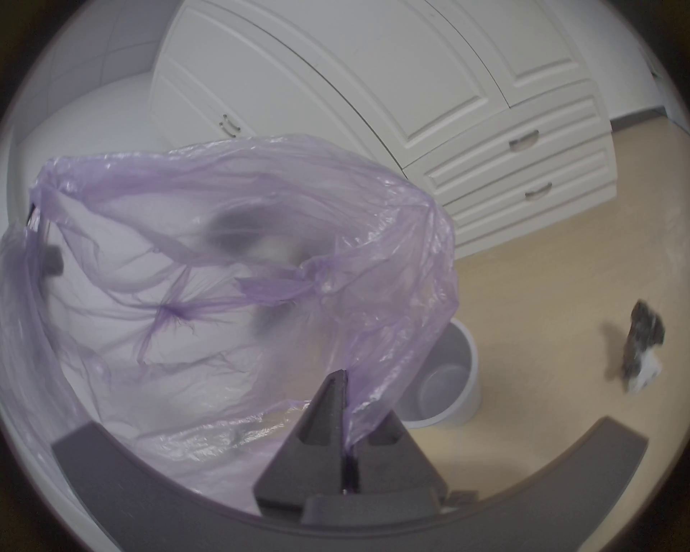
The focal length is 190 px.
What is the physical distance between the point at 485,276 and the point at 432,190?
359mm

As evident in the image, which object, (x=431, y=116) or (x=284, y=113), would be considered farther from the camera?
(x=284, y=113)

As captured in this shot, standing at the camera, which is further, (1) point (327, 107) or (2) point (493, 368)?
(1) point (327, 107)

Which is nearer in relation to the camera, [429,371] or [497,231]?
[429,371]

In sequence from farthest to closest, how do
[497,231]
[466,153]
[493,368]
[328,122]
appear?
[497,231]
[328,122]
[466,153]
[493,368]

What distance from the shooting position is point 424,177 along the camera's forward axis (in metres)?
0.544

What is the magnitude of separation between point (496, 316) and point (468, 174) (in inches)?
17.67

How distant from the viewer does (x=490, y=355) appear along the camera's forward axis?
40.3 centimetres

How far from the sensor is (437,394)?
430 millimetres

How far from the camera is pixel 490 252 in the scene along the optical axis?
24.62 inches

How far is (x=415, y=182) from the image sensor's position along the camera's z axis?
56.7 cm

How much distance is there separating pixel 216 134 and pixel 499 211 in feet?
3.943

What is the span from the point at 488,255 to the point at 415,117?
0.560 m

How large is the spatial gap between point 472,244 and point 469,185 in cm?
24.8

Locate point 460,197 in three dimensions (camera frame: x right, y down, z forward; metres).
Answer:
(0.394, -0.271, 0.546)

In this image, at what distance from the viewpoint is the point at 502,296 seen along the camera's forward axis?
48.1cm

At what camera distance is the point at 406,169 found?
546 mm

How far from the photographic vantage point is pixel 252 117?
534 mm

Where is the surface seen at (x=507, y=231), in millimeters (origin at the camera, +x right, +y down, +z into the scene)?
(618, -170, 556)

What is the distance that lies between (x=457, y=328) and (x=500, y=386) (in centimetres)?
24.6

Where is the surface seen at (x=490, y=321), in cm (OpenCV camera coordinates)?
(43.9, 13.3, 46.5)

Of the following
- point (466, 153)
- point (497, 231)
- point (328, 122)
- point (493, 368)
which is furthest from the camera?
point (497, 231)

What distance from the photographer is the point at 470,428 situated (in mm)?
312
